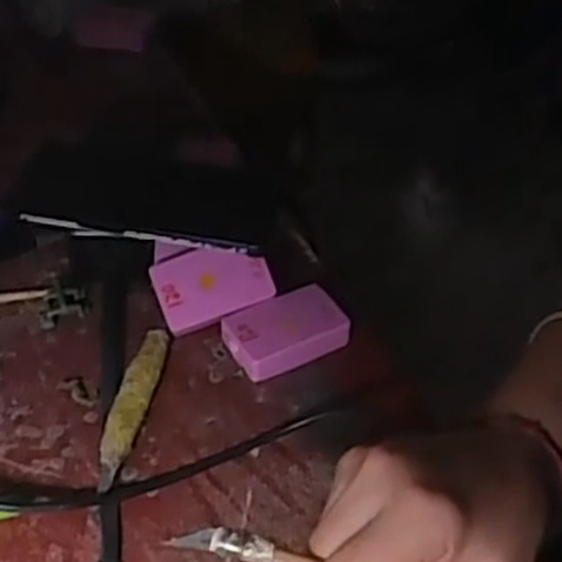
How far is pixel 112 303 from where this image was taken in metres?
0.541

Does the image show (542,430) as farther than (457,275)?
No

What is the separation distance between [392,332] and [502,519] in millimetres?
1503

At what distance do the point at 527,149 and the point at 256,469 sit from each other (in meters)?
1.690

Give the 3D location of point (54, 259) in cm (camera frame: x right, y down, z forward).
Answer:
(-15.4, -1.5, 57.8)

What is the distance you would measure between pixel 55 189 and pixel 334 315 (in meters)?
0.223

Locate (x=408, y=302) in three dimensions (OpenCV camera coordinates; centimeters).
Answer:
(28.2, 4.8, 183.0)

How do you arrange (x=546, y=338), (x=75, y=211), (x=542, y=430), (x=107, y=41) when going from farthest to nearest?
(x=107, y=41) → (x=75, y=211) → (x=546, y=338) → (x=542, y=430)

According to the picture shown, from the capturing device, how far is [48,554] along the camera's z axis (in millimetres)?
409

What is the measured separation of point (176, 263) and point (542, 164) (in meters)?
1.614

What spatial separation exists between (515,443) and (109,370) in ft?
0.832

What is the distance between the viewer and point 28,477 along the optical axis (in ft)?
1.449

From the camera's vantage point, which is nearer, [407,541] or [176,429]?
[407,541]

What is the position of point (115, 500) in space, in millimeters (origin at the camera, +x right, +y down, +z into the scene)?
(-83, 110, 426)

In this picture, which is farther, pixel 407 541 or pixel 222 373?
pixel 222 373

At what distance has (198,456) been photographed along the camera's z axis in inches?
17.75

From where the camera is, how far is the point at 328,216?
1.855m

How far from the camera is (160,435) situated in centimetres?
46.2

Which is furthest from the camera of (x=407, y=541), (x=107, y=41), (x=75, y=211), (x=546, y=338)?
(x=107, y=41)

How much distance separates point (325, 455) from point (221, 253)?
13.9 centimetres

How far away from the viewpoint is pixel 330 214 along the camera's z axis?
6.101ft

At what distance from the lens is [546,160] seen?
6.417 ft

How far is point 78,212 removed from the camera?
61.5 centimetres
